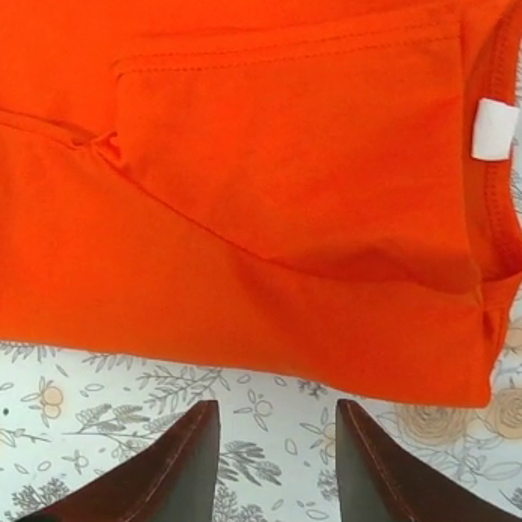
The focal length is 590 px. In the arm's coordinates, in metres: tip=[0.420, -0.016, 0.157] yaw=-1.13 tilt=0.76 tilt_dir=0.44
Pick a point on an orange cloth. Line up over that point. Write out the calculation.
Orange cloth: at (212, 166)
Spot straight below the gripper: (280, 345)
Error right in the picture ≈ -0.031 m
Error up in the picture ≈ 0.082 m
Picture right, in the arm's axes = (cos(yaw), sin(yaw)) = (cos(-1.13), sin(-1.13)) = (0.427, -0.904)
Picture up, in the arm's axes = (-sin(yaw), cos(yaw)) = (0.904, 0.427)
Move = error right × picture right + error up × picture up = -0.031 × (0.427, -0.904) + 0.082 × (0.904, 0.427) = (0.061, 0.063) m
Target = tip + move = (0.420, -0.016) + (0.061, 0.063) = (0.481, 0.047) m
Distance to move = √(0.061² + 0.063²) = 0.088 m
Lined up before the move (within 0.02 m)? 0.088 ≥ 0.02, so no
